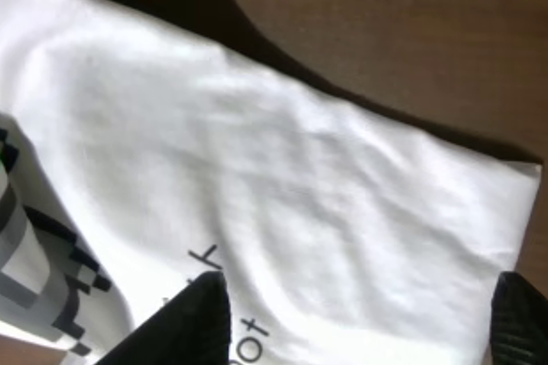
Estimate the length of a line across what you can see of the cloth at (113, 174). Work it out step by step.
Actual size ≈ 13.0 cm
Edges: (38, 342), (178, 30)
Apparent size = √((178 − 38)² + (342 − 30)²) = 342 px
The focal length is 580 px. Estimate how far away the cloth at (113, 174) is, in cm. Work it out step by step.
Depth = focal length × actual size ÷ apparent size = 580 × 13.0 ÷ 342 = 22.0 cm
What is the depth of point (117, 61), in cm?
23.3
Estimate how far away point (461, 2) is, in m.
0.229
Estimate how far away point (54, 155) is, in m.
0.232
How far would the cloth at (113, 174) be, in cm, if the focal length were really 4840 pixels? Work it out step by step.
Depth = focal length × actual size ÷ apparent size = 4840 × 13.0 ÷ 342 = 184.0 cm
